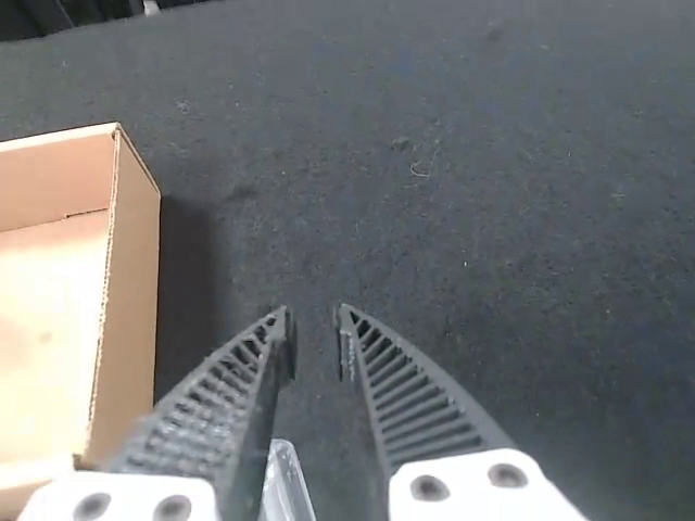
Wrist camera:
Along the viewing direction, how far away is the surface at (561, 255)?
22.2 cm
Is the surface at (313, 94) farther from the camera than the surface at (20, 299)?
Yes
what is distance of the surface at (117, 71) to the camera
32.8 cm
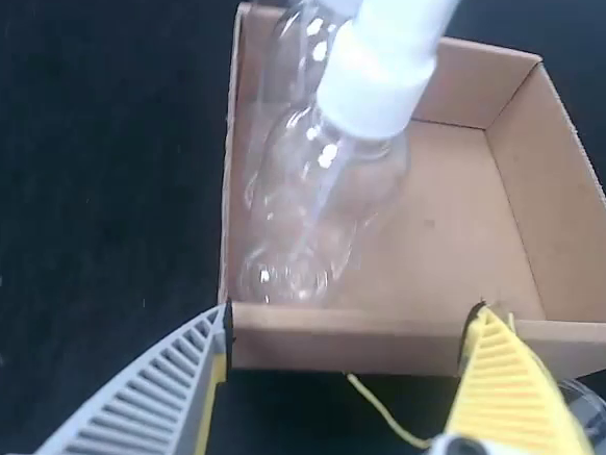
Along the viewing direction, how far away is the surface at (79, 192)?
20.8 cm
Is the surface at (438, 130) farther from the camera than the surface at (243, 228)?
Yes
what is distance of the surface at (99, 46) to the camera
25.6 cm
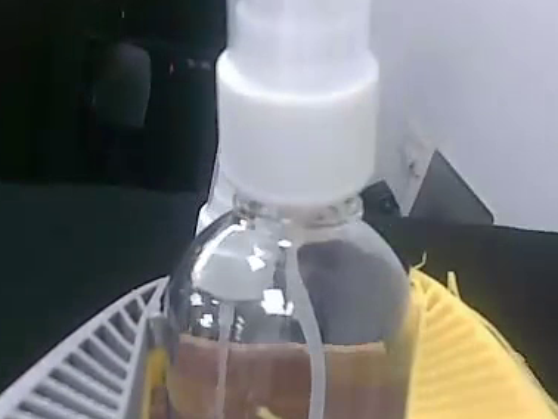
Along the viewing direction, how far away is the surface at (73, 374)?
9.7 cm
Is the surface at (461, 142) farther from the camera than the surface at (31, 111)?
Yes
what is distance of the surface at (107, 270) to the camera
35.7 cm
